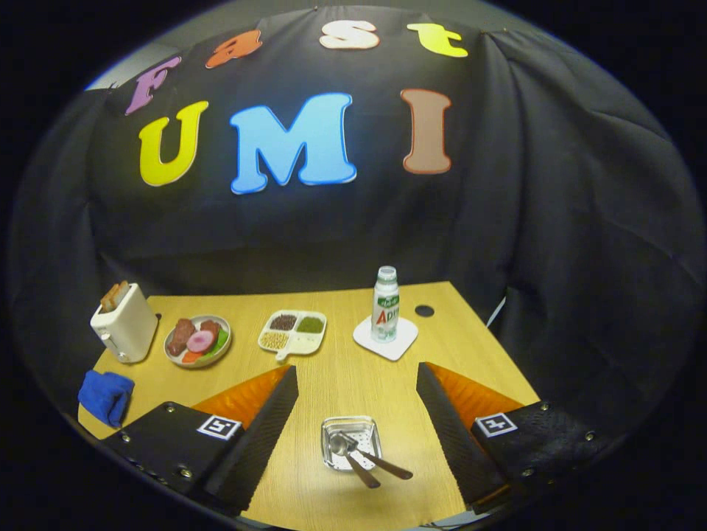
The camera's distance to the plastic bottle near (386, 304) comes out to 48.4 cm.
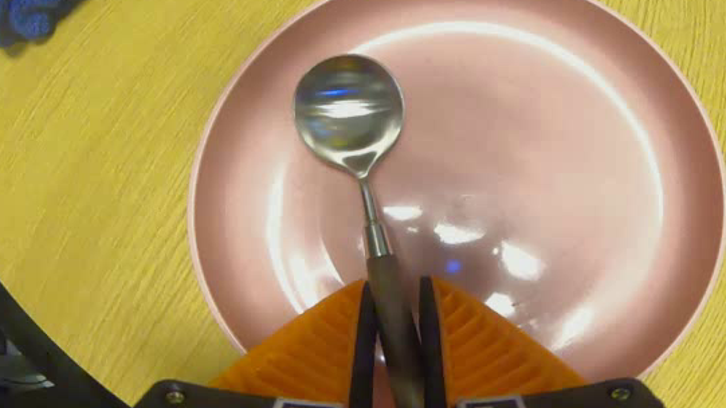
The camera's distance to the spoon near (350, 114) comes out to 16.7 cm.
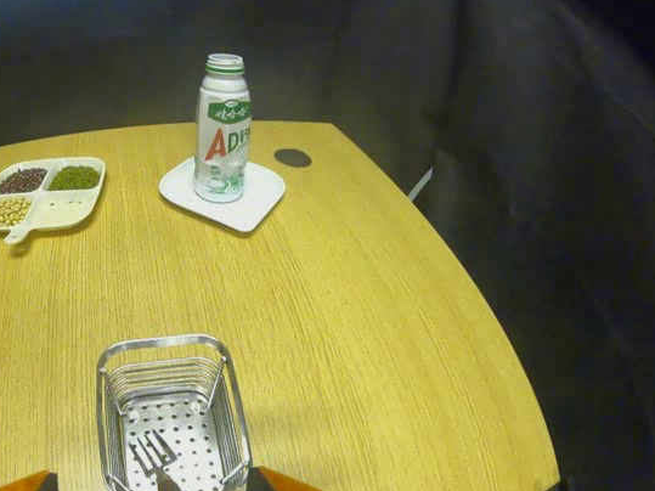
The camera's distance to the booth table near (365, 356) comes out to 34.7 cm.
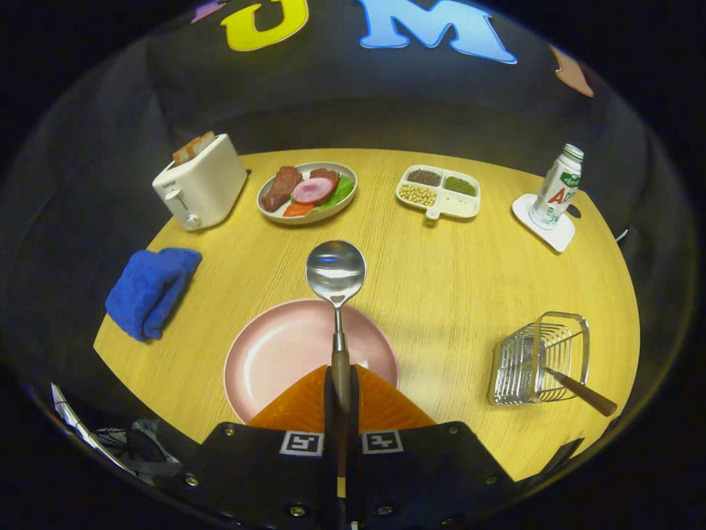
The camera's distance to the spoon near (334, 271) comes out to 16.2 cm.
